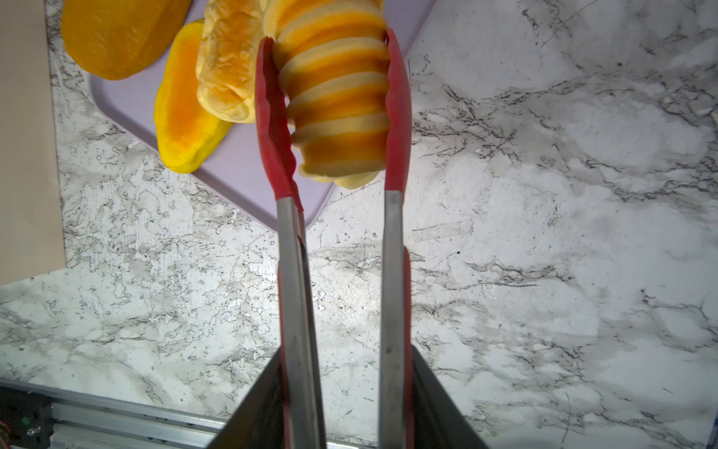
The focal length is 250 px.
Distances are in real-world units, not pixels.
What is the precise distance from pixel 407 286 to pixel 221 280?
26.3cm

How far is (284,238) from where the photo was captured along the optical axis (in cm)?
8.0

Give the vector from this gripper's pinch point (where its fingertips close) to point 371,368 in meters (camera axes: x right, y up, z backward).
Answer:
(0.026, -0.106, -0.181)

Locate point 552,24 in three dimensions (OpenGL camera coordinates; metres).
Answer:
(0.177, 0.155, -0.217)

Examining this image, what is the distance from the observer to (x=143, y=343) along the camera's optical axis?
30.2cm

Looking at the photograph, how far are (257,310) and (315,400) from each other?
0.233 m

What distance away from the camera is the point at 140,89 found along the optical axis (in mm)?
258

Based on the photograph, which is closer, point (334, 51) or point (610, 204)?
point (334, 51)

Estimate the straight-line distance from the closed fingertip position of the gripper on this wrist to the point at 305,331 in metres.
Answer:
0.029

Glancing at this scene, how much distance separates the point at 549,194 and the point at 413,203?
0.413ft

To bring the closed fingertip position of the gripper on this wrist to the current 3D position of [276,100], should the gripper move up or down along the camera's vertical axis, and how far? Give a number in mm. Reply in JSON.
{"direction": "up", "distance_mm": 95}

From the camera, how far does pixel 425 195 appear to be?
0.246 metres

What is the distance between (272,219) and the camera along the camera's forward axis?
0.856 feet

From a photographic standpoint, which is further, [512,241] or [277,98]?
[512,241]

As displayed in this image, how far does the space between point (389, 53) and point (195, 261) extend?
0.924ft

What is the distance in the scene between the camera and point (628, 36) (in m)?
0.212

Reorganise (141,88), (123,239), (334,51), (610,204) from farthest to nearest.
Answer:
(123,239)
(141,88)
(610,204)
(334,51)

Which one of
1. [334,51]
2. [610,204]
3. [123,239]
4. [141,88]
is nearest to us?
[334,51]

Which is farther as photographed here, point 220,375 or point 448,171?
point 220,375

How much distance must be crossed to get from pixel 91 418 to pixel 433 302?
45.5 cm

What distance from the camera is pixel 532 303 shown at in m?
0.248

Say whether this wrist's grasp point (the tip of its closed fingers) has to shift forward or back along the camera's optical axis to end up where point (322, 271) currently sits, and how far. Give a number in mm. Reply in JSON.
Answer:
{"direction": "forward", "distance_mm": 173}

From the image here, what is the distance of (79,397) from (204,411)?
17.2 centimetres

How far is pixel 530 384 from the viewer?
0.259 meters

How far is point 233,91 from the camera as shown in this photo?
0.181 meters

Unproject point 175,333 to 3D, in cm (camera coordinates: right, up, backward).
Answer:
(-20.4, -13.0, -29.5)

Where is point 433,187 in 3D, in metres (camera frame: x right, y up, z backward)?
(0.082, 0.026, -0.245)
